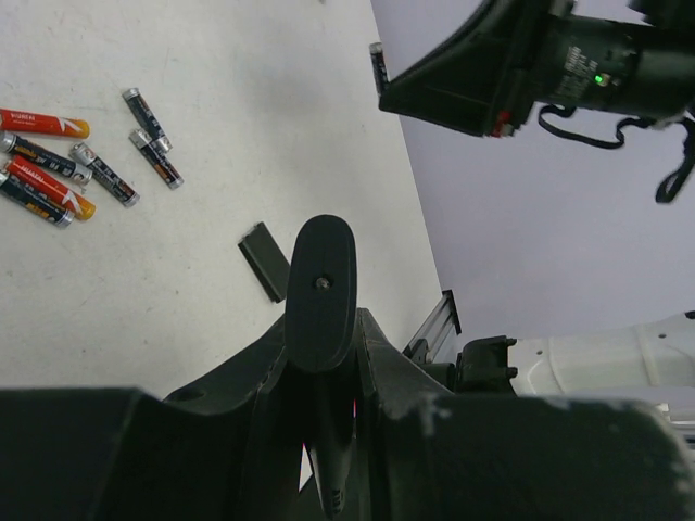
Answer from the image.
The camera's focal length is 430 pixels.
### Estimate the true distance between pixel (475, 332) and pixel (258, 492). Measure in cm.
Looks like 82.4 cm.

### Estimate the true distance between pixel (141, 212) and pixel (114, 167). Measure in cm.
Looks like 3.0 cm.

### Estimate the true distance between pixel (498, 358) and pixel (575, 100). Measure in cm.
Looks like 32.2 cm.

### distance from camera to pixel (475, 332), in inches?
Depth: 33.1 in.

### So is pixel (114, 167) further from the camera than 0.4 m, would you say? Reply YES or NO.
NO

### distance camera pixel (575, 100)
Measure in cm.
28.2 cm or so.

